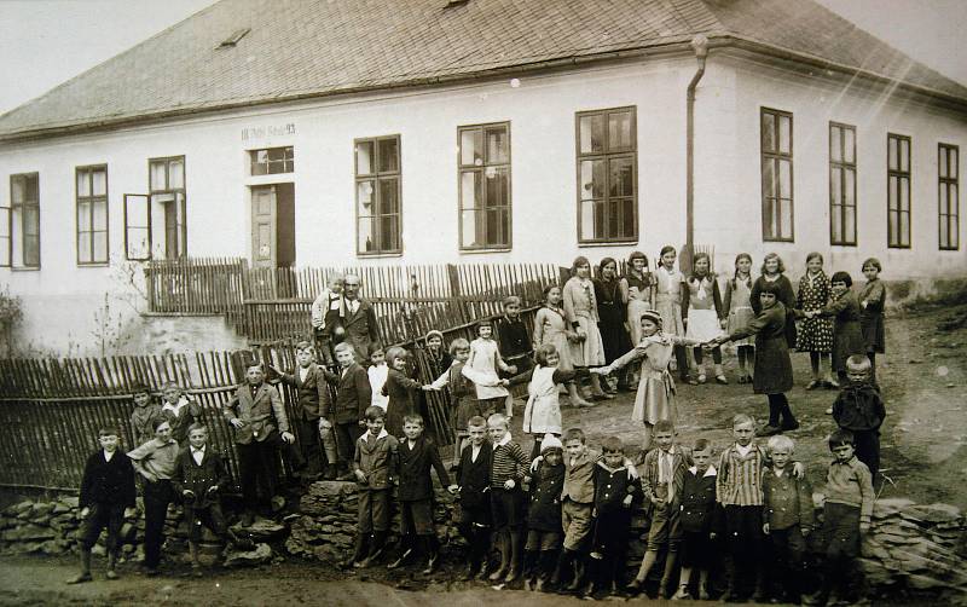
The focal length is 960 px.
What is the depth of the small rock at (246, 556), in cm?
735.2
